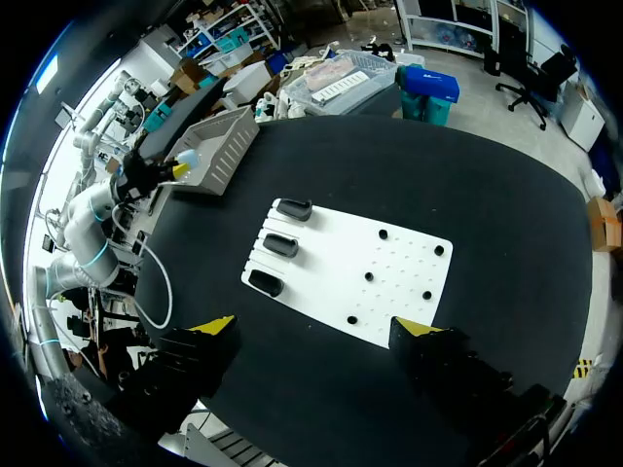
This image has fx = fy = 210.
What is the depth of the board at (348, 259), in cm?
29.8
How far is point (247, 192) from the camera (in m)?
0.409
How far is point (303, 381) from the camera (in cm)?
25.5
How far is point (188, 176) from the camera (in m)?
0.556
